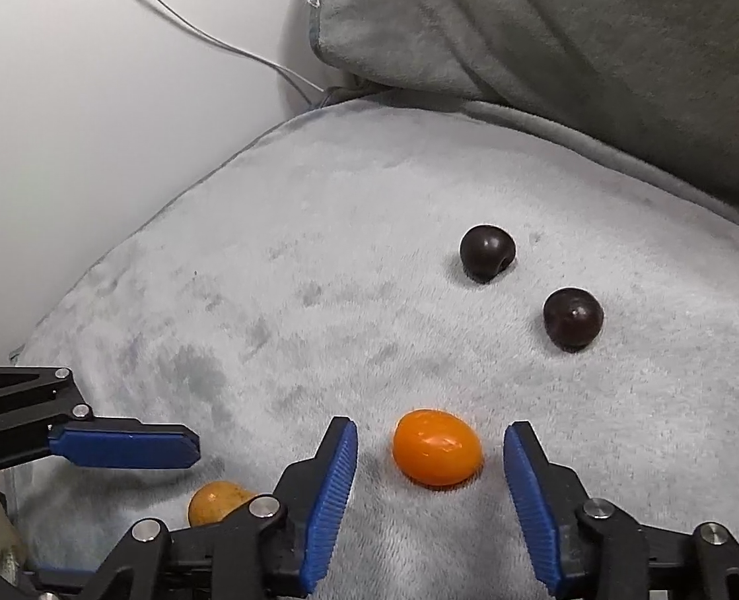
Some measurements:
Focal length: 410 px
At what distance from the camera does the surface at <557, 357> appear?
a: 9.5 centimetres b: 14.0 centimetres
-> b
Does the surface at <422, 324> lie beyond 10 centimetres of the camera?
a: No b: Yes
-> b
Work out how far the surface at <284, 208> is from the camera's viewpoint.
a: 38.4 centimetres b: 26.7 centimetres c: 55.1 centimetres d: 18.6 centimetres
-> b
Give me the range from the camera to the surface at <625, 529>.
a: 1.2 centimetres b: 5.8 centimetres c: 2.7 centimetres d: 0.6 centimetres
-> b
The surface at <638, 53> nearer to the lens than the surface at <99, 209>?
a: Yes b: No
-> a
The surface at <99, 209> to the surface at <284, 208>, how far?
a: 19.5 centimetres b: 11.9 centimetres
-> a
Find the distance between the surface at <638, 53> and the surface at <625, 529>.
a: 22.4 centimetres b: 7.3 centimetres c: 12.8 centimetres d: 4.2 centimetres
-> a
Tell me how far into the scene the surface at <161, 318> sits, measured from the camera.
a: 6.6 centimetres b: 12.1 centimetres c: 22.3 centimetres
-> c
